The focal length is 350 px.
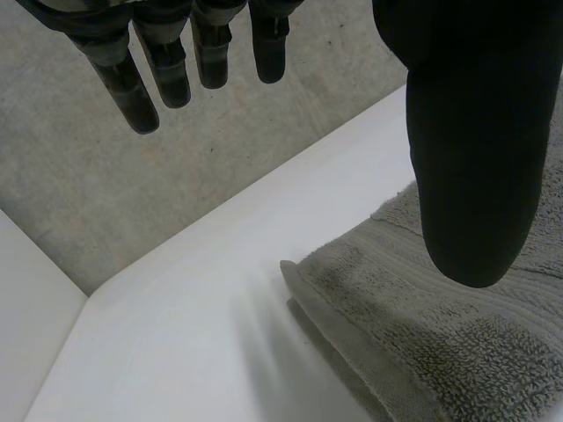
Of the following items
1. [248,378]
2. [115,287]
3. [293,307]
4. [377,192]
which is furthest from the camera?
[115,287]

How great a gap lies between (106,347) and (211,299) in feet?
0.531

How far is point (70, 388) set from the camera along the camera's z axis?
38.2cm

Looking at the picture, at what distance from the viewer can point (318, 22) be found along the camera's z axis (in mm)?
660

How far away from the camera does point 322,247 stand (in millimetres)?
336

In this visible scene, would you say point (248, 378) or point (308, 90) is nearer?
point (248, 378)

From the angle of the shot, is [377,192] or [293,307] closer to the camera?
[293,307]

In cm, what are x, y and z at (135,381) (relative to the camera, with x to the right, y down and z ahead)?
(-13.8, 15.8, 32.2)

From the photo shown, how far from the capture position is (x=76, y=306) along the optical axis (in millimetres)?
607

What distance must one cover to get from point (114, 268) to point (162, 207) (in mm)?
155

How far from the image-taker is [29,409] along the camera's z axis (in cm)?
39.4

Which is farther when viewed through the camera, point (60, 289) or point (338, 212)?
point (60, 289)

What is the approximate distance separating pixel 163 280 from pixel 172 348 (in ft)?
0.623

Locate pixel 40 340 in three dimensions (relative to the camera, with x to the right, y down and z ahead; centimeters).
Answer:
(-33.8, 17.7, 47.7)

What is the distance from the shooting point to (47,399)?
1.278 ft

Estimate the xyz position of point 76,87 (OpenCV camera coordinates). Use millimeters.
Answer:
(-349, -215, 582)

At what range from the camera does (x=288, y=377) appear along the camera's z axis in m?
0.229

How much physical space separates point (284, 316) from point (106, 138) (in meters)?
0.506

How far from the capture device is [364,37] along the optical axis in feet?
2.268

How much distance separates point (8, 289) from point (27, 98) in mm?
312

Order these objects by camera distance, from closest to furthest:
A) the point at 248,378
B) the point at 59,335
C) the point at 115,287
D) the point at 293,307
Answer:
the point at 248,378 < the point at 293,307 < the point at 59,335 < the point at 115,287

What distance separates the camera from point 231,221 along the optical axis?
56.9 centimetres

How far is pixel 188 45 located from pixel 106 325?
1.576 feet
